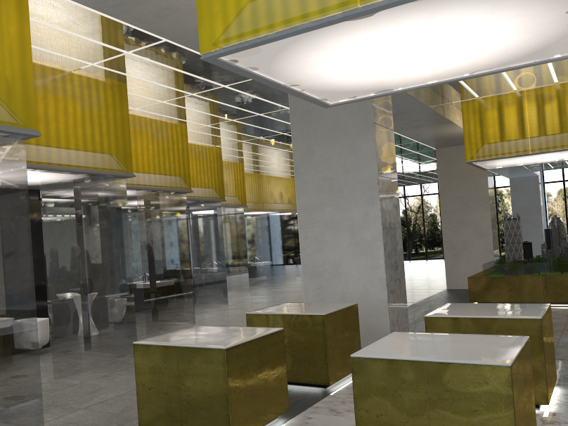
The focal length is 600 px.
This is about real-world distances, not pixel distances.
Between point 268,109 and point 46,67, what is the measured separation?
770cm

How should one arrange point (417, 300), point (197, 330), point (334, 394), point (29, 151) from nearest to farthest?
point (197, 330) → point (334, 394) → point (29, 151) → point (417, 300)

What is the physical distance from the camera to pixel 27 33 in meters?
7.37

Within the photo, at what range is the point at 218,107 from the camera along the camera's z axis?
16.2 meters

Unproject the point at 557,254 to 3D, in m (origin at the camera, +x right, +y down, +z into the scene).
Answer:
(7.81, 1.28, 20.78)

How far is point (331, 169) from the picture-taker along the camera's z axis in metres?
12.6

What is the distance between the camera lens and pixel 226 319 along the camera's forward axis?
59.7ft

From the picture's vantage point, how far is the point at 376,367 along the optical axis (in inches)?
234

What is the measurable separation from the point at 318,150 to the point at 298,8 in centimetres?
706

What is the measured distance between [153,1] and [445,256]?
65.2 feet

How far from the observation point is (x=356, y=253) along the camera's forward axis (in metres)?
12.3

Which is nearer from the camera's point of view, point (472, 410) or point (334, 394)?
point (472, 410)

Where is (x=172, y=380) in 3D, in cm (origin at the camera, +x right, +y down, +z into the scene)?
(-126, 195, 684)

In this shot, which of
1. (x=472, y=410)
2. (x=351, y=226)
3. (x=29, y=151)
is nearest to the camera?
(x=472, y=410)

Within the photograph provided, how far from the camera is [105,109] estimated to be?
1201 centimetres

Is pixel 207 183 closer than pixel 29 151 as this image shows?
No

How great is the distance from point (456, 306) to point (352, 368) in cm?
412

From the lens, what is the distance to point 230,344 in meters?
6.75

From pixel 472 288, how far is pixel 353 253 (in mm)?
8374

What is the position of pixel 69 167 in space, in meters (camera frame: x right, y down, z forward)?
(-3.97, -0.89, 10.85)

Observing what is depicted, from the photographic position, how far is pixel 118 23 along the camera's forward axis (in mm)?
9365

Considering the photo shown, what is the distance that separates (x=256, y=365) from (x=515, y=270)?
1399 centimetres

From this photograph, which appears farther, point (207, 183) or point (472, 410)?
point (207, 183)
